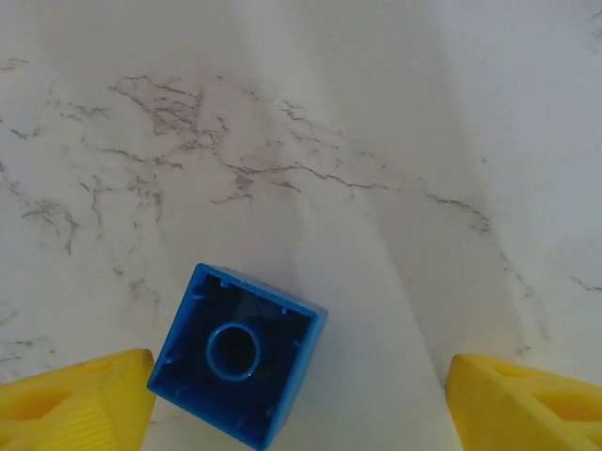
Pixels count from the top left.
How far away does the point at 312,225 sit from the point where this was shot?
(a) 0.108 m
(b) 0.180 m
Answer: (a) 0.108 m
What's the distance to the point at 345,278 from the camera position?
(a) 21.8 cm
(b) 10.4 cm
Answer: (b) 10.4 cm
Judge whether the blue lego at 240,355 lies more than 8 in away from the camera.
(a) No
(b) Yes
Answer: (a) No
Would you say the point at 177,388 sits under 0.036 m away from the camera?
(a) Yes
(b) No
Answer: (b) No
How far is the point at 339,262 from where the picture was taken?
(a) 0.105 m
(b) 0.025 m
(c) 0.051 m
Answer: (a) 0.105 m
